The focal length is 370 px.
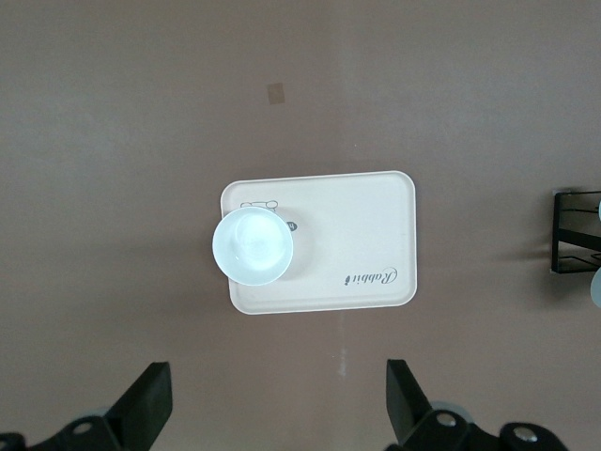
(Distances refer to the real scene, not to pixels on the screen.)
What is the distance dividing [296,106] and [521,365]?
57.3 cm

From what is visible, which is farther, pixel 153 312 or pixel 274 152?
pixel 153 312

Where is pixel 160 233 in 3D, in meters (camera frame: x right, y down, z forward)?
(-0.233, 0.006, 0.589)

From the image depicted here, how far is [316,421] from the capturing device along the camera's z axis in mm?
638

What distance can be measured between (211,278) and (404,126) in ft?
1.282

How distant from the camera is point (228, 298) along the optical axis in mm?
605

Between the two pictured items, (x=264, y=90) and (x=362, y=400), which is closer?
(x=264, y=90)

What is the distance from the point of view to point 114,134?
56.5 centimetres

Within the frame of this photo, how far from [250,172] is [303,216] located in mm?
109

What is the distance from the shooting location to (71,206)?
0.584 m

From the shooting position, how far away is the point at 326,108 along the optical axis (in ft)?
1.820

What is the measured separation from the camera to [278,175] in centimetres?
57.2

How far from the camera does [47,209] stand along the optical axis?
0.585 m

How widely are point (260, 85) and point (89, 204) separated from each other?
0.333 meters

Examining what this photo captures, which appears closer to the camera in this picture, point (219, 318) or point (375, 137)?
point (375, 137)

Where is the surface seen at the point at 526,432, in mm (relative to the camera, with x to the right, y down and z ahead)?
(59, 54, 95)

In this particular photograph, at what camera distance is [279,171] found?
0.571m

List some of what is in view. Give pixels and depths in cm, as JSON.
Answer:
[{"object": "white bowl", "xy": [252, 247], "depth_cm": 57.5}, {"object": "cream tray", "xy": [358, 236], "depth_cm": 58.5}]
